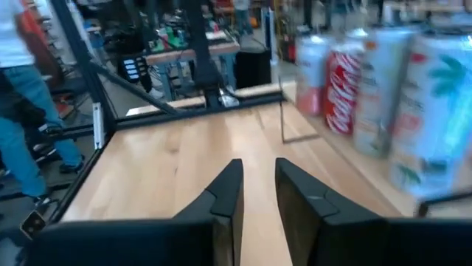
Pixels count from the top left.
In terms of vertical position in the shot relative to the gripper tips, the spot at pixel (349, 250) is further down.
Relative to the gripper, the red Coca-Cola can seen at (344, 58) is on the right.
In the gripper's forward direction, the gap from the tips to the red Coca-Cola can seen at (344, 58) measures 22.5 centimetres.
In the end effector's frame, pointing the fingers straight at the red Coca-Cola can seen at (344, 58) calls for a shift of 12.8 centimetres right and 3.7 centimetres up.
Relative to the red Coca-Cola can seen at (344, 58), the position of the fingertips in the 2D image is lower.
